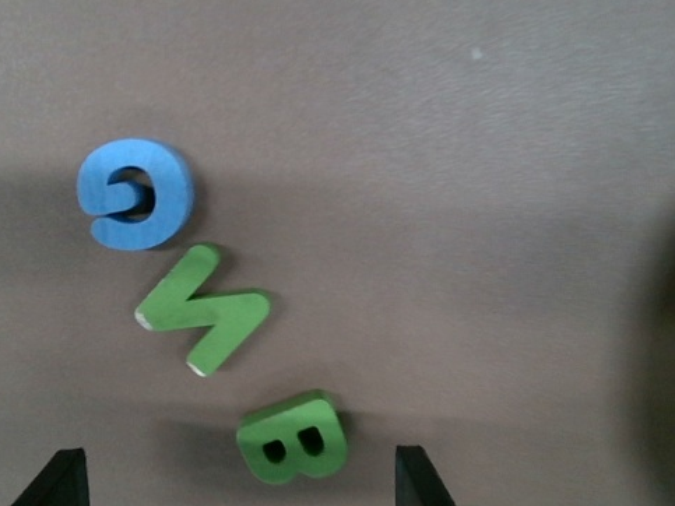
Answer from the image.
What distance is the small green letter at <291, 438> from the camera at, in cm? A rough figure will do. Say it as you would aloud.
Sixteen centimetres.
Side of the small green letter at <291, 438> with respect to the end effector: left or right?
Right.
